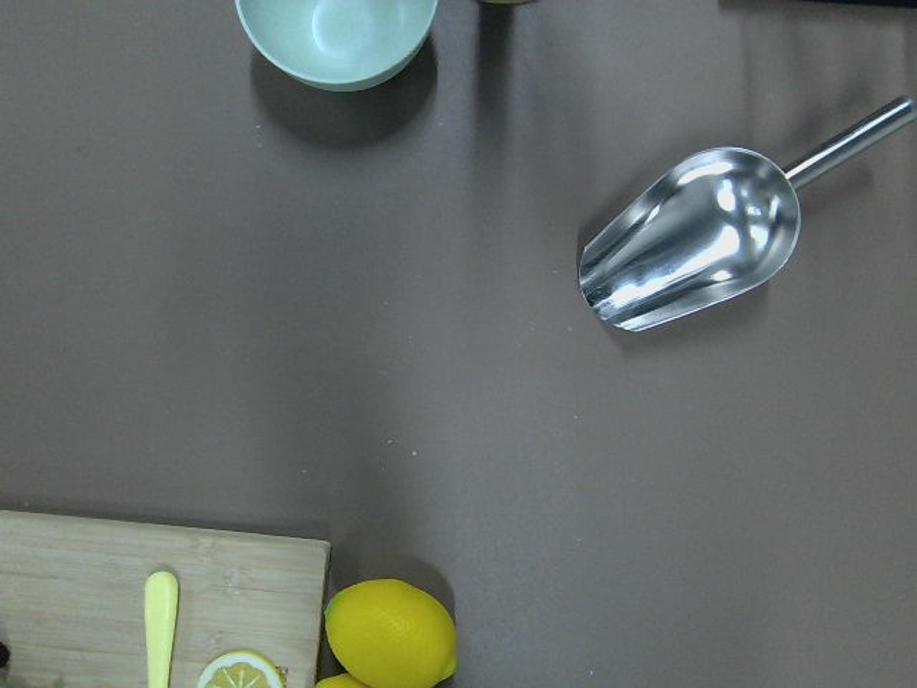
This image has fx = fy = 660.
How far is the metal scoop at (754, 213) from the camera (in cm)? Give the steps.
True size ≈ 8.8 cm
Edges: (728, 148), (778, 270)
Size in pixels = √((778 − 728)² + (270 − 148)²) = 132 px
Depth = focal length × true size ÷ size in pixels = 660 × 8.8 ÷ 132 = 44.0 cm
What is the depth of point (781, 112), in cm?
48.4
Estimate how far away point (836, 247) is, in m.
0.48
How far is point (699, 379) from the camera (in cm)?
47.5
